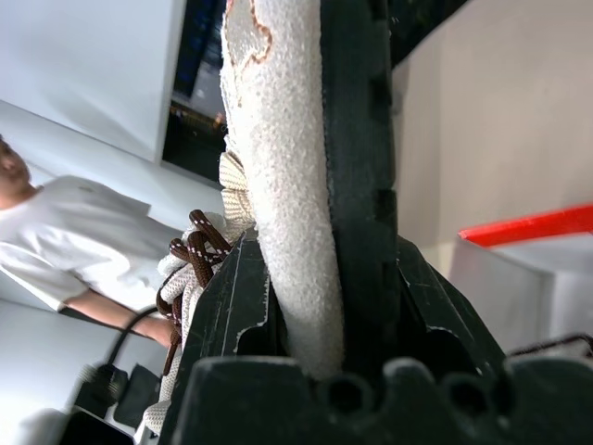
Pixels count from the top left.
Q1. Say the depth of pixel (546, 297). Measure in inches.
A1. Maybe 9.8 in.

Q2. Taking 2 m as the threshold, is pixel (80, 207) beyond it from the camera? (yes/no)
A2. No.

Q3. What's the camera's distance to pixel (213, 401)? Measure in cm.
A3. 5.1 cm.

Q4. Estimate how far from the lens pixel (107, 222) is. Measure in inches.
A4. Around 41.0 in.

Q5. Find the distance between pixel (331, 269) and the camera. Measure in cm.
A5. 6.0 cm.

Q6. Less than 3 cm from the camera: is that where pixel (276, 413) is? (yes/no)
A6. No.

